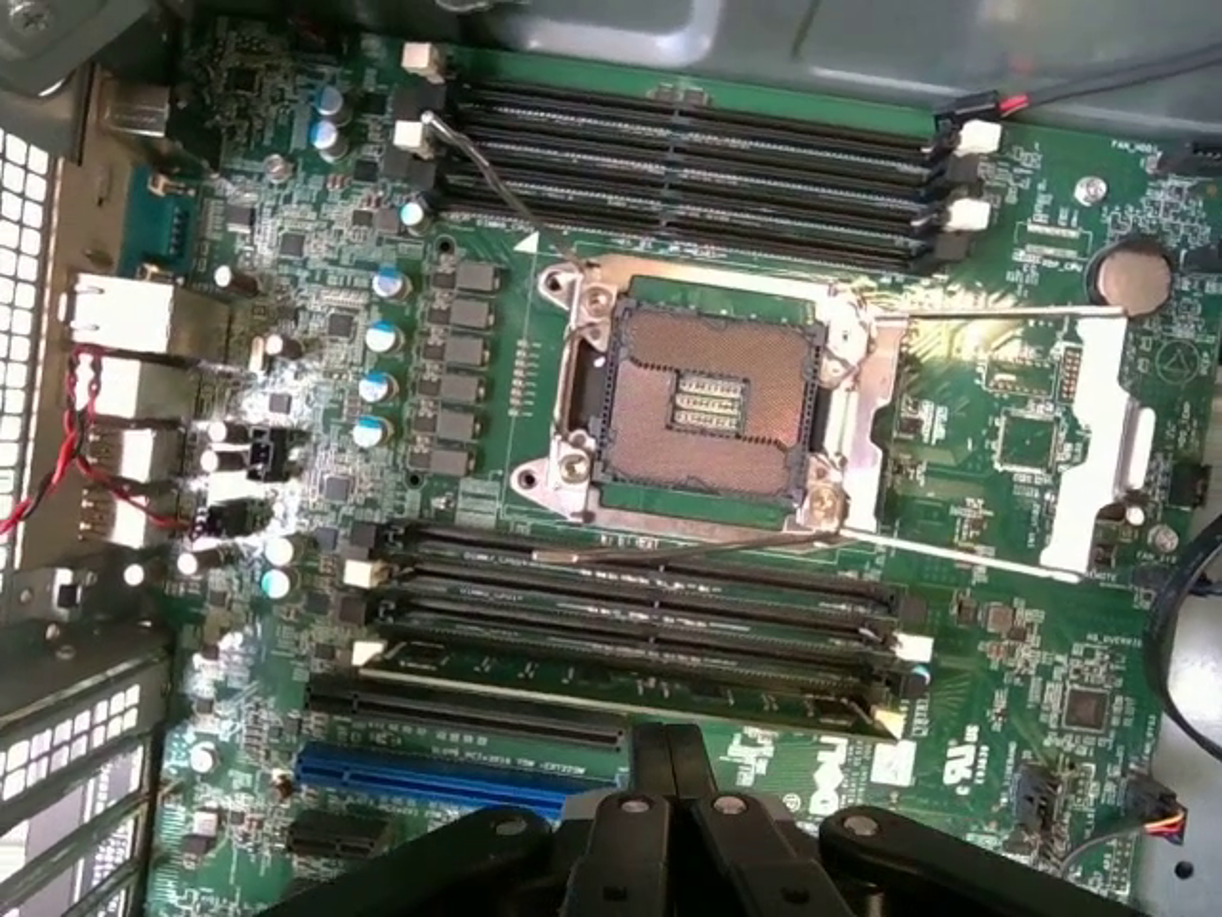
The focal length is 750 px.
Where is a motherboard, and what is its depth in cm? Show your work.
Location: (884, 352)
Edge pixels: (182, 468), (1203, 468)
Span in pixels = 1203 − 182 = 1021 px
True span ≈ 29.2 cm
Depth = focal length × true span ÷ span in pixels = 750 × 29.2 ÷ 1021 = 21.4 cm
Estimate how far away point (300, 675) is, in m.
0.217
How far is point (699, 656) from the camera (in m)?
0.213
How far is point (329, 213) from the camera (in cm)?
21.2
